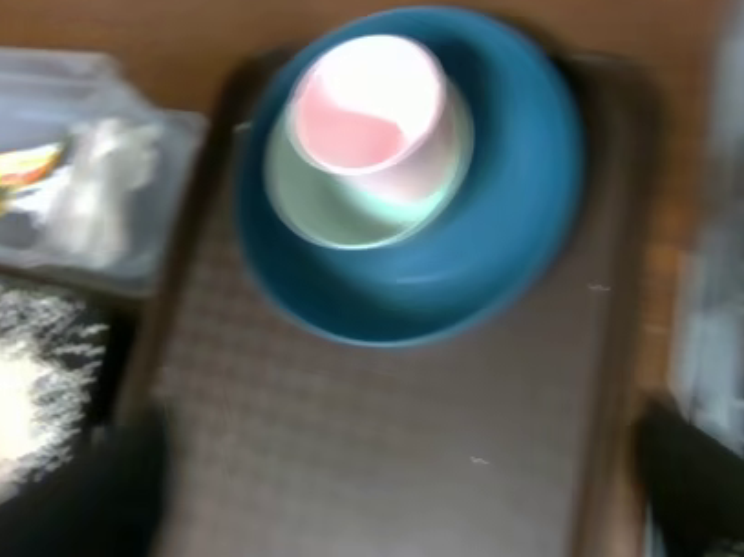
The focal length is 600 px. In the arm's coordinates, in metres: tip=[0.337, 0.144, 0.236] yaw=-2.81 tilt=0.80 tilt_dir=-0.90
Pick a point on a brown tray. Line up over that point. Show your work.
Brown tray: at (419, 450)
Spot straight below the gripper: (544, 427)
Offset right in the picture: about -0.070 m
Offset up in the picture: about -0.012 m
Picture right, in the arm's axes = (cos(yaw), sin(yaw)) = (cos(-2.81), sin(-2.81)) = (-0.946, -0.326)
Picture up, in the arm's axes = (-sin(yaw), cos(yaw)) = (0.326, -0.946)
Move = offset right * picture right + offset up * picture up = -0.070 * (-0.946, -0.326) + (-0.012) * (0.326, -0.946) = (0.062, 0.034) m
Target = tip + move = (0.337, 0.144) + (0.062, 0.034) = (0.399, 0.178) m
Distance to move = sqrt(0.062^2 + 0.034^2) = 0.071 m
Lined up to begin with (within 0.02 m)? 0.071 >= 0.02, so no
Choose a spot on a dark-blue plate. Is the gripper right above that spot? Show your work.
Dark-blue plate: at (393, 294)
Spot straight below the gripper: (544, 427)
Offset right in the picture: about -0.083 m
Offset up in the picture: about 0.075 m
Picture right, in the arm's axes = (cos(yaw), sin(yaw)) = (cos(-2.81), sin(-2.81)) = (-0.946, -0.326)
Picture up, in the arm's axes = (-sin(yaw), cos(yaw)) = (0.326, -0.946)
Move = offset right * picture right + offset up * picture up = -0.083 * (-0.946, -0.326) + 0.075 * (0.326, -0.946) = (0.103, -0.044) m
Target = tip + move = (0.337, 0.144) + (0.103, -0.044) = (0.440, 0.100) m
Distance to move = sqrt(0.103^2 + (-0.044)^2) = 0.112 m
Lined up (within 0.02 m)? 0.112 >= 0.02, so no
